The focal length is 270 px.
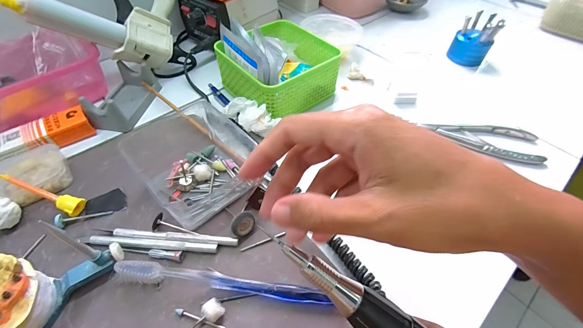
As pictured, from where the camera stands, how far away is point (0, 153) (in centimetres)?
29.3

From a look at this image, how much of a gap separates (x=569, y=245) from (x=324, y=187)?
0.380 feet

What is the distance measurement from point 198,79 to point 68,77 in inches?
6.66

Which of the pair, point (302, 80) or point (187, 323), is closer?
point (187, 323)

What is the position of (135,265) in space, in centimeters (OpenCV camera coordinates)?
(-12.9, 8.4, 22.3)

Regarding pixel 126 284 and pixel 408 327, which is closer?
pixel 408 327

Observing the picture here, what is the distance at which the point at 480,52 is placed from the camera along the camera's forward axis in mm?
440

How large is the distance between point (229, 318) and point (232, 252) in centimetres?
5.4

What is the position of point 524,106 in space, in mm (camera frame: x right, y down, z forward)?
(349, -86, 404)

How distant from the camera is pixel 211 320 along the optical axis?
0.205 meters

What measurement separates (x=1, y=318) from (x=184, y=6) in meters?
0.434

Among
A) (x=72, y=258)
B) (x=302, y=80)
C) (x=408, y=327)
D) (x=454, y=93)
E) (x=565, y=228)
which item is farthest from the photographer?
(x=454, y=93)

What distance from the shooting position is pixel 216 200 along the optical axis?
0.903ft

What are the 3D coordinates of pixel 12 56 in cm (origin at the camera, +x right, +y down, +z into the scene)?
(-34.6, -13.3, 33.5)

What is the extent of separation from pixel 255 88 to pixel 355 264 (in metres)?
0.223

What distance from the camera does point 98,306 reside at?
220 mm

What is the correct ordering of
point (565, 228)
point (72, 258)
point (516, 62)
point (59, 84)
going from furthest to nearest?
point (516, 62) > point (59, 84) > point (72, 258) > point (565, 228)

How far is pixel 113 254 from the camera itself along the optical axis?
0.739 feet

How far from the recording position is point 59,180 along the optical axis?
0.283m

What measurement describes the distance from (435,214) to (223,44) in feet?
1.100

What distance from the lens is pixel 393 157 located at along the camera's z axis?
0.124m

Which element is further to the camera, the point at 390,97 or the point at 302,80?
the point at 390,97

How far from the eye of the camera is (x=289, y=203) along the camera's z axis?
0.146m
